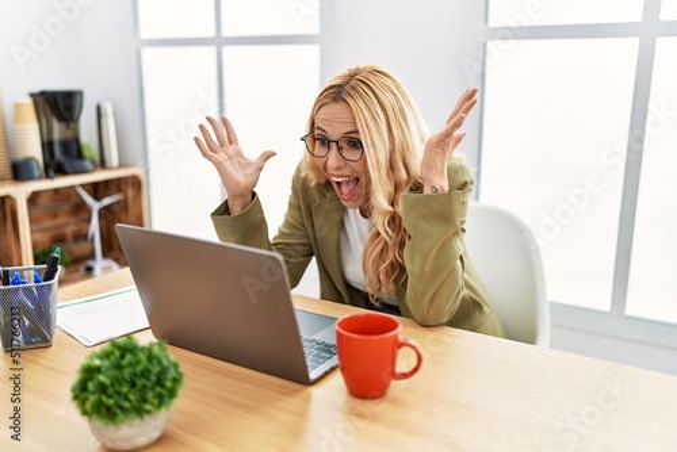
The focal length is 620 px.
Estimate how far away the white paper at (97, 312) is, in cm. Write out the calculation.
Edges: (56, 326), (142, 304)
Physical span ~ 16.9 cm
Span in the image = sqrt((142 - 56)**2 + (326 - 304)**2) = 89 px
Distance = focal length * physical span / span in the image = 620 * 16.9 / 89 = 117.7 cm
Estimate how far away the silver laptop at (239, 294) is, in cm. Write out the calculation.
Edges: (116, 225), (337, 364)
Physical span ~ 38.2 cm
Span in the image = sqrt((337 - 116)**2 + (364 - 225)**2) = 261 px
Distance = focal length * physical span / span in the image = 620 * 38.2 / 261 = 90.7 cm
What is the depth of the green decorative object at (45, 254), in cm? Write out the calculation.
Edges: (34, 255), (70, 257)
Physical span ~ 16.8 cm
Span in the image = sqrt((70 - 34)**2 + (257 - 255)**2) = 36 px
Distance = focal length * physical span / span in the image = 620 * 16.8 / 36 = 289.3 cm
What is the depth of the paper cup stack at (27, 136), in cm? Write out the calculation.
Edges: (32, 101), (41, 174)
Physical span ~ 32.1 cm
Span in the image = sqrt((41 - 32)**2 + (174 - 101)**2) = 74 px
Distance = focal length * physical span / span in the image = 620 * 32.1 / 74 = 268.9 cm
